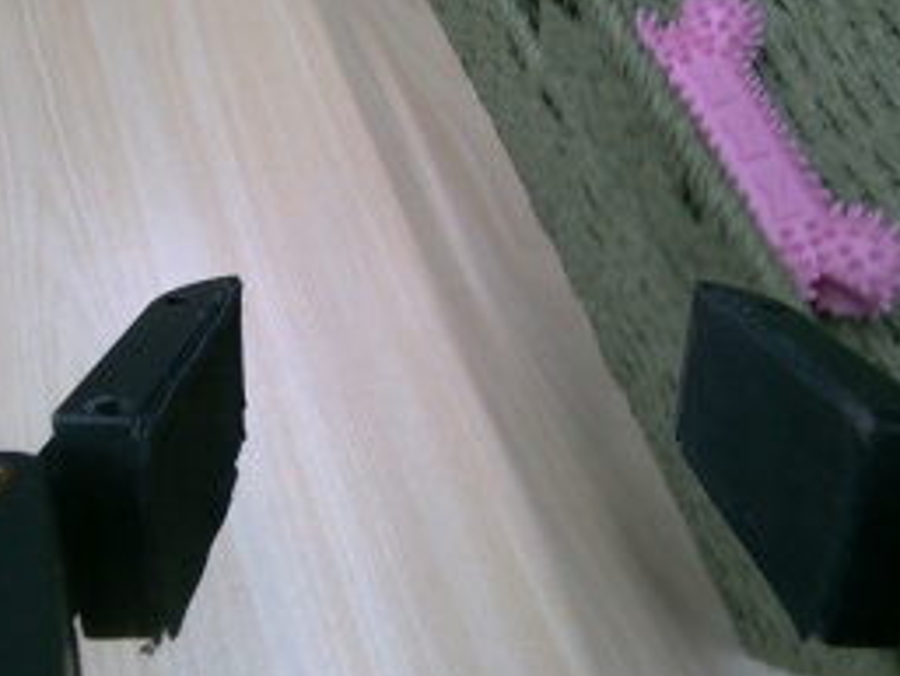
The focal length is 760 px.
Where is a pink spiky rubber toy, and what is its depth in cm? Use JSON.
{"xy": [849, 253], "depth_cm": 20.7}
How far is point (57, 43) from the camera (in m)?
0.330
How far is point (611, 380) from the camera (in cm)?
23.8
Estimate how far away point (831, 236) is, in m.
0.209
